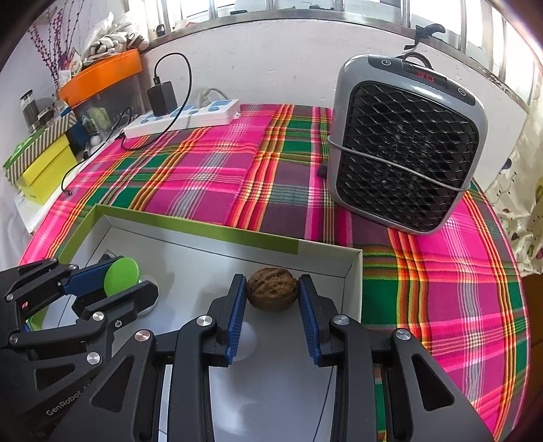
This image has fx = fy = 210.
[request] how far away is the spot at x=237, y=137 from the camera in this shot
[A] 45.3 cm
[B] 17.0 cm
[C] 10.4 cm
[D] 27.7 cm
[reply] D
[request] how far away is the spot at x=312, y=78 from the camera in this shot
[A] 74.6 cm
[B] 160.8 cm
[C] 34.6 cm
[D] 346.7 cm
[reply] C
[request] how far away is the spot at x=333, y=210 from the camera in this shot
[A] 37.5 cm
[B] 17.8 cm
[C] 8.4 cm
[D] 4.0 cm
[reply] B
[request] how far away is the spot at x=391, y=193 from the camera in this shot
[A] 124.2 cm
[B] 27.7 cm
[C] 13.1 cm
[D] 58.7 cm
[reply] C
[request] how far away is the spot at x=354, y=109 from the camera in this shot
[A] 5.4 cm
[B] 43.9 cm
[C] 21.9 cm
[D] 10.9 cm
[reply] D
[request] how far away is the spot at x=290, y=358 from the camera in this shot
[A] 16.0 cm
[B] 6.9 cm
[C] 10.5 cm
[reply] C
